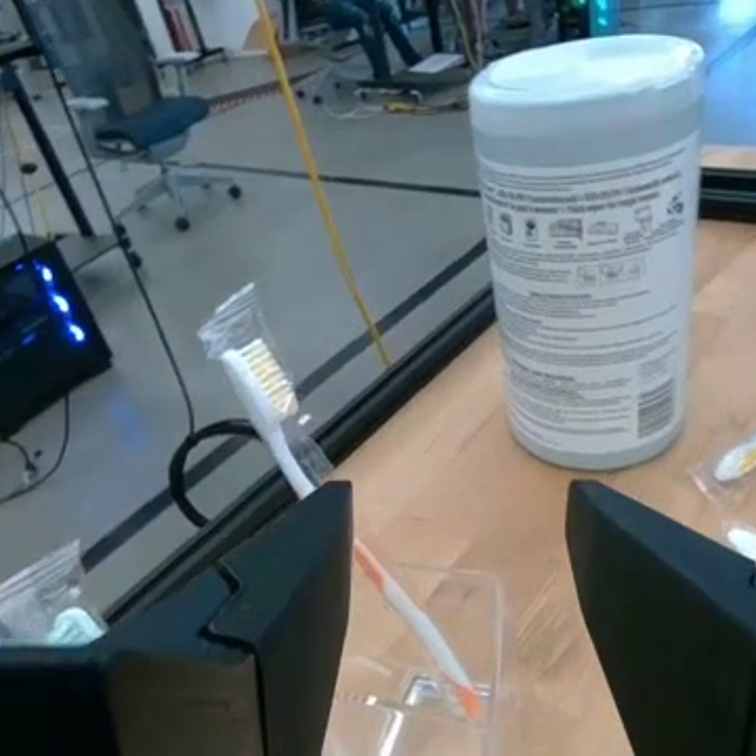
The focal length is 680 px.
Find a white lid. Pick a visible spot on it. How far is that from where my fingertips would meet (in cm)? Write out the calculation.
Where the fingertips would meet: pixel (456, 503), depth ≈ 11.0 cm
White lid: pixel (572, 80), depth ≈ 29.7 cm
Forward = object depth - fingertip depth = 29.7 - 11.0 = 18.7 cm
Right of the fingertips ≈ 6.8 cm
Down from the fingertips ≈ -15.2 cm
Distance = sqrt(forward^2 + right^2 + down^2) = sqrt(18.7^2 + 6.8^2 + (-15.2)^2) = 25.0 cm
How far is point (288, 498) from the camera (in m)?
0.423
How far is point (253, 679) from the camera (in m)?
0.059
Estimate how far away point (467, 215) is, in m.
2.847
